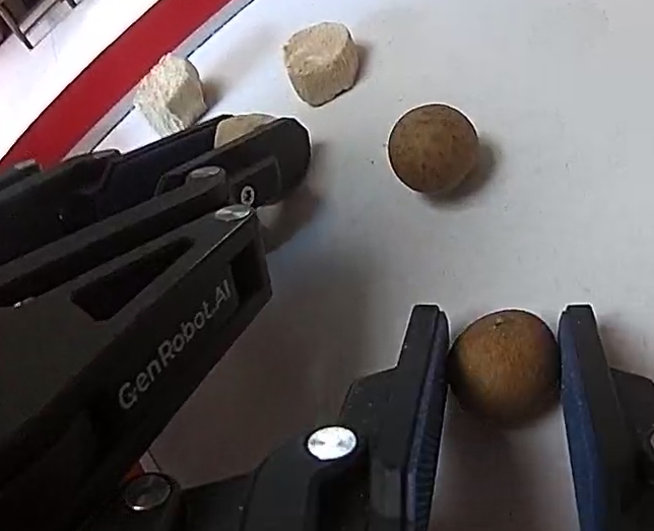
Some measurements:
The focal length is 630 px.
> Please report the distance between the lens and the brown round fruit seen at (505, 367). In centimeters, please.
The camera is 11.3 centimeters from the brown round fruit seen at (505, 367).
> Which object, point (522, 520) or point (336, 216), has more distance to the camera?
My answer is point (336, 216).
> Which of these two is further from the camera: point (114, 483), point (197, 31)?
Point (197, 31) lies farther out.
